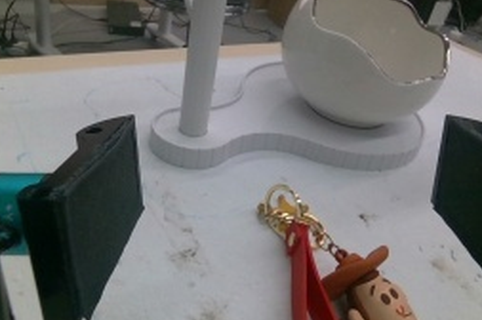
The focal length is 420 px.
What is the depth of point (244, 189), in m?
0.274
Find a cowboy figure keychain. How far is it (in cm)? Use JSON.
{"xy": [381, 319], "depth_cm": 18.4}
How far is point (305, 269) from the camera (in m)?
0.204
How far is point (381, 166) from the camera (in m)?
0.326
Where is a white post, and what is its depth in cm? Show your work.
Pixel: (214, 8)
Edge pixels: (191, 20), (221, 23)
Apparent size = √((221 − 191)² + (23 − 20)²) = 30 px
Physical size ≈ 1.9 cm
Depth = focal length × physical size ÷ apparent size = 420 × 1.9 ÷ 30 = 26.6 cm
